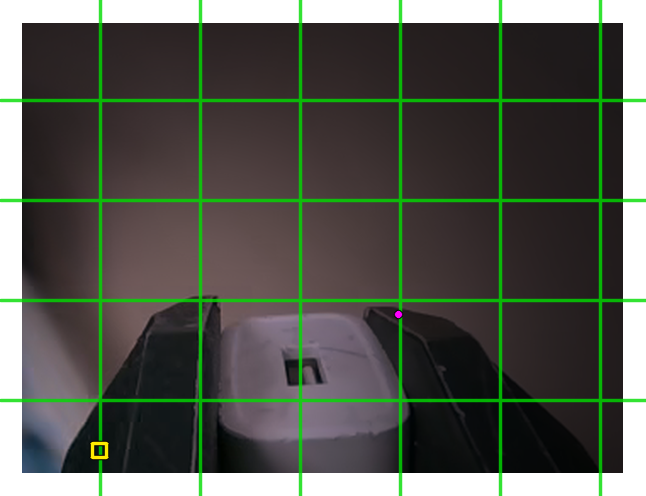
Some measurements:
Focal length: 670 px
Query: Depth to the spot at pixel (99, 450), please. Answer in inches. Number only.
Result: 2.4
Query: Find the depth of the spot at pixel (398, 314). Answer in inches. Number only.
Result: 3.8
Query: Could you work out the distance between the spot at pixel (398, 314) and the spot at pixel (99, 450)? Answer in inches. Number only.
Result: 1.9
